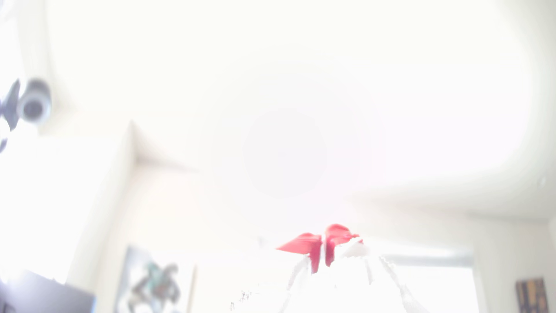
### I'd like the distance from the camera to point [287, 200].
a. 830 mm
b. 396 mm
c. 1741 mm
c.

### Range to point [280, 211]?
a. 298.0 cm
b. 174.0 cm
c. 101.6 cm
b.

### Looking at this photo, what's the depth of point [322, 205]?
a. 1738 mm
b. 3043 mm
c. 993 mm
a.

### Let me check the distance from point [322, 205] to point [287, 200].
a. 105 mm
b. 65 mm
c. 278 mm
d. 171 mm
d.

